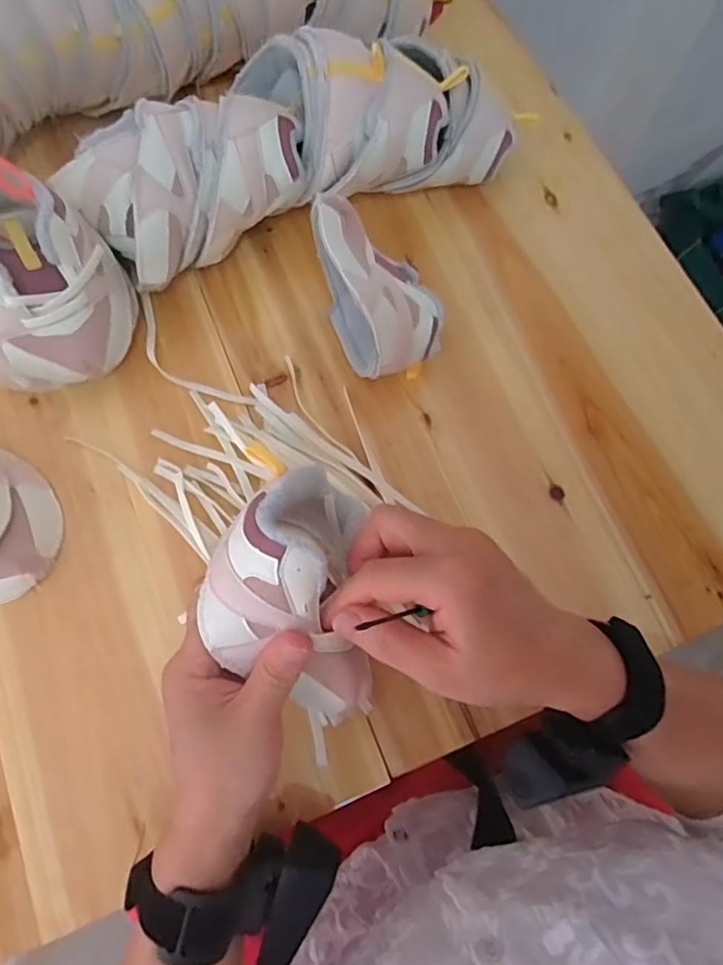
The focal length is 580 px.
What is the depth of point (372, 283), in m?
0.374
